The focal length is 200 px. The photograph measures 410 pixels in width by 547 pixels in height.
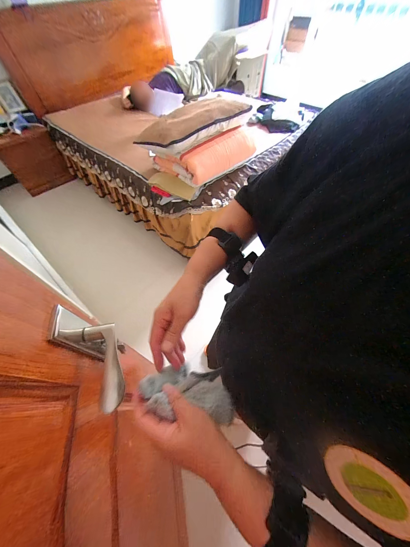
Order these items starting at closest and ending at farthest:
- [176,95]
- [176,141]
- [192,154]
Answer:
[176,141], [192,154], [176,95]

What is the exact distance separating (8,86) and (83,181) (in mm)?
840

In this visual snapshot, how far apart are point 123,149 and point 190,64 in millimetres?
1111

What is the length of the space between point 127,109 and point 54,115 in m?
0.600

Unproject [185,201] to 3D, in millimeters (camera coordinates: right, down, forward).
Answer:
(-116, -425, 1204)

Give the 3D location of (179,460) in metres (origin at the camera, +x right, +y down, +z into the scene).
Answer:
(-0.029, 0.209, 0.227)

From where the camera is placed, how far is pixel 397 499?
0.131 meters

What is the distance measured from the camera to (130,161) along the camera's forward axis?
140.9 centimetres

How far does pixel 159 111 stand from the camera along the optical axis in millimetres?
1754

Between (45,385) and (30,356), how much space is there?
0.045 meters

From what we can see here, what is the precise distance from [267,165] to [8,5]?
2.176m

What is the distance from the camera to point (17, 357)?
8.26 inches

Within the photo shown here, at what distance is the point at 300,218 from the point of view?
1.041 feet

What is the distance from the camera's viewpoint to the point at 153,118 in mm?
1815

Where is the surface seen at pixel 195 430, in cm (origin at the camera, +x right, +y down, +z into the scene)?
(-1.2, 18.9, 24.5)

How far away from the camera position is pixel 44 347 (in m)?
0.248

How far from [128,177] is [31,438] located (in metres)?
1.488

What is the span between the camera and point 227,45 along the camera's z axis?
1708 millimetres

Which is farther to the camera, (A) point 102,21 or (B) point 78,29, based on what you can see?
(A) point 102,21

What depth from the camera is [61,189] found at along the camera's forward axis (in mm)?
1974

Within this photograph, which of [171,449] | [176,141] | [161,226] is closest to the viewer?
[171,449]

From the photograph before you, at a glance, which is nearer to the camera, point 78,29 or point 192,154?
point 192,154

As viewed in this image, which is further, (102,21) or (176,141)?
(102,21)
